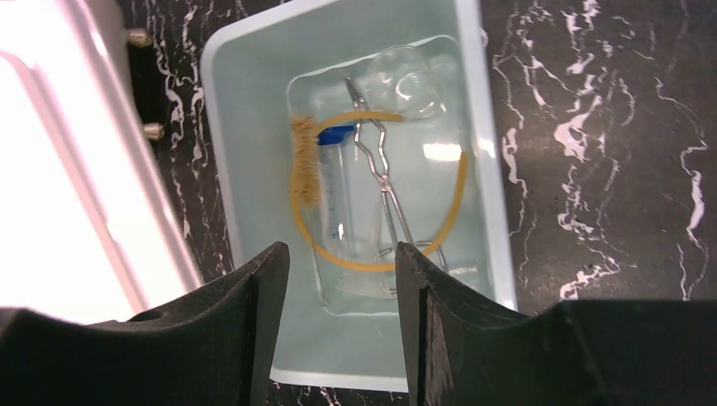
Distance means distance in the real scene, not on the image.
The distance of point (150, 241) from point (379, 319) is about 281 mm.
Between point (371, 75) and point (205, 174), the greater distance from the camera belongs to point (205, 174).
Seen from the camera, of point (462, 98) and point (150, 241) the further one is point (462, 98).
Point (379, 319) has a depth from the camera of 417 mm.
